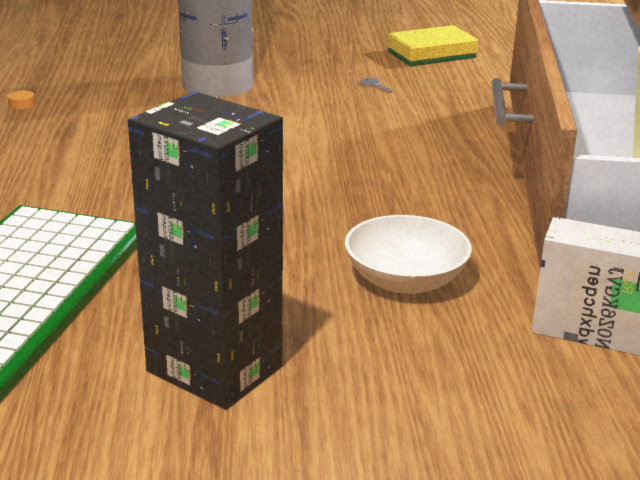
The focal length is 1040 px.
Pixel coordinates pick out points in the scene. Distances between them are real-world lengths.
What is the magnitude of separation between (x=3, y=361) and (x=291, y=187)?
38.5 centimetres

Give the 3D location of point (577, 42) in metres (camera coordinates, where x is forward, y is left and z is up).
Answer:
(1.210, -0.300, 0.230)

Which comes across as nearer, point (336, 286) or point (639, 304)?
point (639, 304)

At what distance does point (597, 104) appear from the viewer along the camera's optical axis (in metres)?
1.205

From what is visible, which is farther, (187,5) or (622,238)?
(187,5)

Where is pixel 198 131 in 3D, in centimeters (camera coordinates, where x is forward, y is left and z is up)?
(65.3, 7.6, 6.8)

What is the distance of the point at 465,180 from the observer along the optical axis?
1066 millimetres

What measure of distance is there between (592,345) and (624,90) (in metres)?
0.520

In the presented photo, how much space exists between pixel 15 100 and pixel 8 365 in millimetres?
542

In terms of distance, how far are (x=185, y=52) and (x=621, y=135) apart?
1.696ft

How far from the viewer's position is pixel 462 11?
159.9 centimetres

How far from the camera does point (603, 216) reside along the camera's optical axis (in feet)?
2.721

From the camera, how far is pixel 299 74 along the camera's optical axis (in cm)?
133.5

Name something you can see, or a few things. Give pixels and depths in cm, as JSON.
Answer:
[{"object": "box", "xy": [209, 243], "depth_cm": 66.9}, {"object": "cap", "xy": [21, 99], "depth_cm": 120.8}]

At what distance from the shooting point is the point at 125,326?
81.8 centimetres

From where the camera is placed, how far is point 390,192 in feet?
3.405

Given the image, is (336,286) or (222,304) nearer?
(222,304)

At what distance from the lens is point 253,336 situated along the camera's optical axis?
727mm
